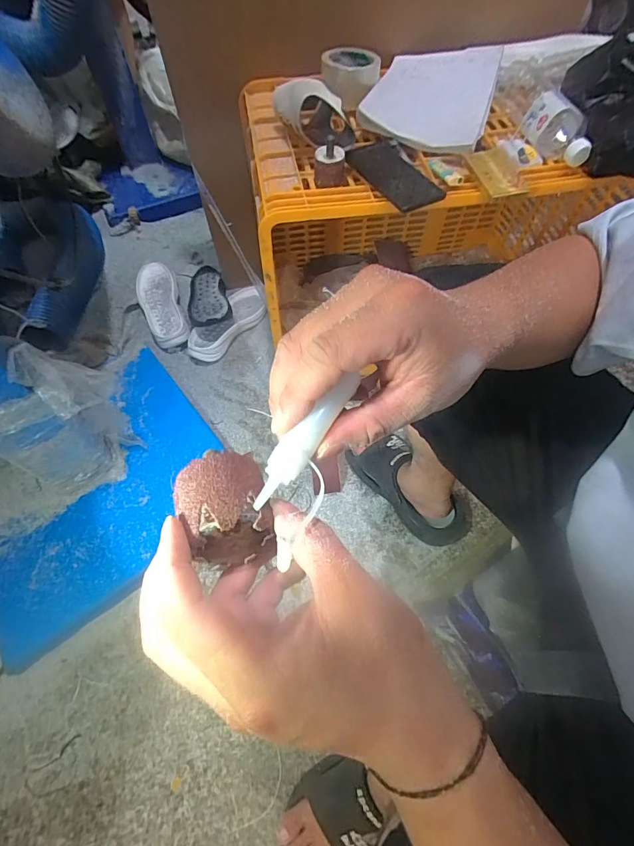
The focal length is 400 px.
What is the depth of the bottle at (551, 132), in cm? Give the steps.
Edges: (531, 104), (586, 160)
True size ≈ 11.6 cm
Size in the image = √((586 - 531)² + (160 - 104)²) = 78 px
Distance from the camera = focal length · true size / size in the image = 400 · 11.6 / 78 = 59.5 cm
